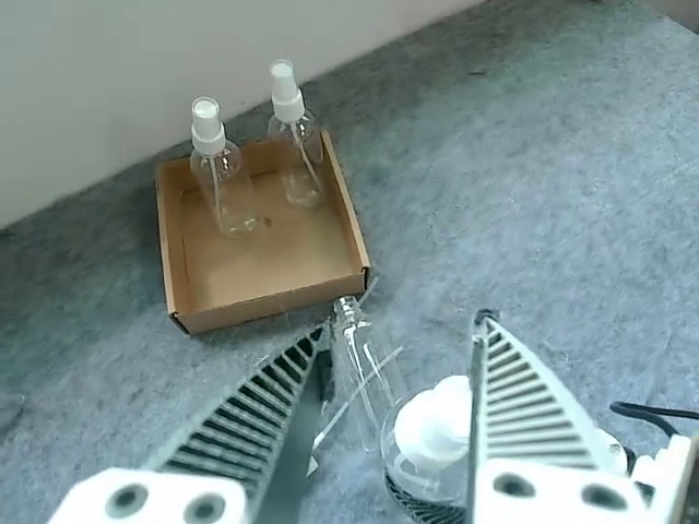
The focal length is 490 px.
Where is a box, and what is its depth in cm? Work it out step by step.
Location: (180, 263)
Endpoints: (161, 253), (352, 206)
Span in the image = √((352 − 161)² + (253 − 206)²) = 197 px
Real span ≈ 15.5 cm
Depth = focal length × real span ÷ span in the image = 490 × 15.5 ÷ 197 = 38.6 cm
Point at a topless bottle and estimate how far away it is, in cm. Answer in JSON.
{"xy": [355, 361], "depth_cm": 38.1}
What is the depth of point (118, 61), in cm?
40.9
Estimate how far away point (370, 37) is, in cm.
54.7
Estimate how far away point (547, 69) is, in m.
0.532
